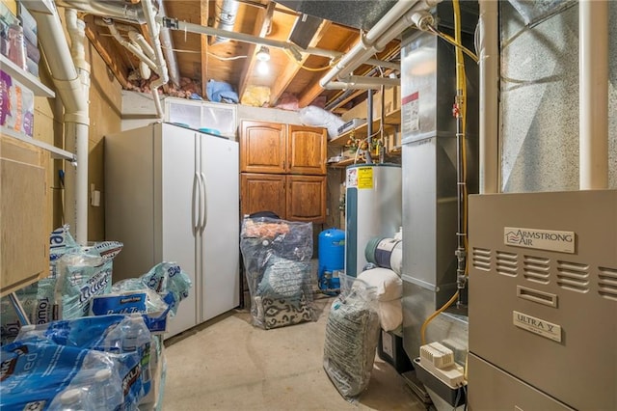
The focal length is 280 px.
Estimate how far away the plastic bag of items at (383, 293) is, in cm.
176.8
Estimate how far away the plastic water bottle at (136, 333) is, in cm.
91.0
